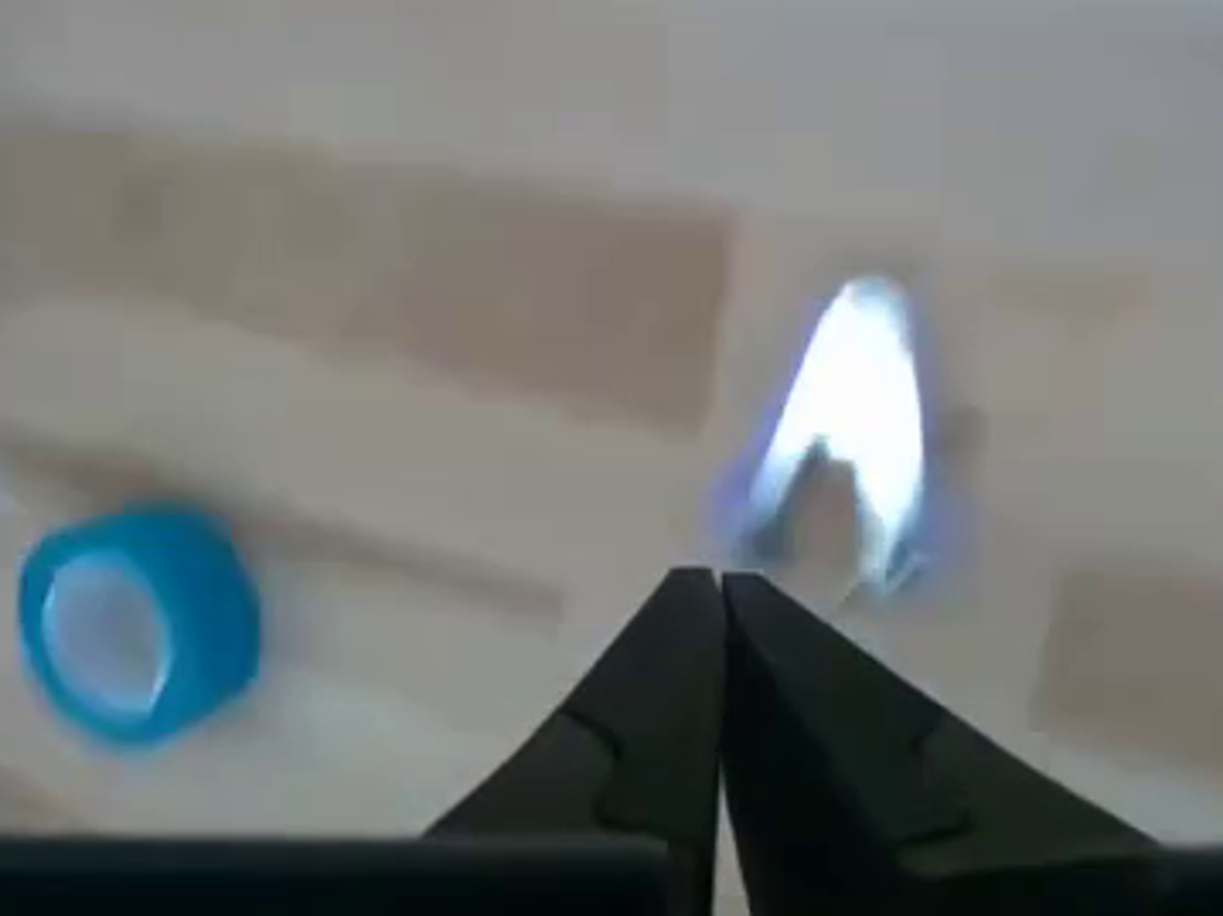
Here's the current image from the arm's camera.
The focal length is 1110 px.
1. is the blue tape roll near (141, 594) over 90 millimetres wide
no
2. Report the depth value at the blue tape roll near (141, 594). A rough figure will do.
27 centimetres
